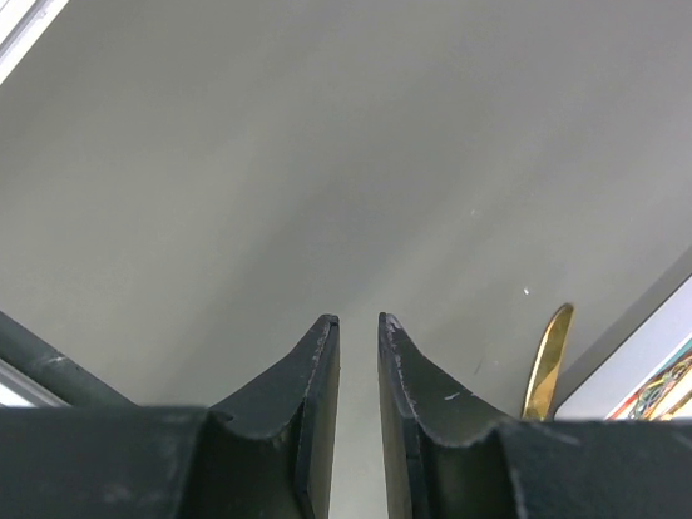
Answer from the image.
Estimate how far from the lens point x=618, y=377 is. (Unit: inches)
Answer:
13.2 inches.
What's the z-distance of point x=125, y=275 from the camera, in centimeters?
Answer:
30.0 centimeters.
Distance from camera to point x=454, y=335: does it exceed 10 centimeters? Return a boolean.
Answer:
True
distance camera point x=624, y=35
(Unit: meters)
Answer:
0.301 meters.
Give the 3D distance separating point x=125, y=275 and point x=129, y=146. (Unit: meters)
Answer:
0.077 meters.
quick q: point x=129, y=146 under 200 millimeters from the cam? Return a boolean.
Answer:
False
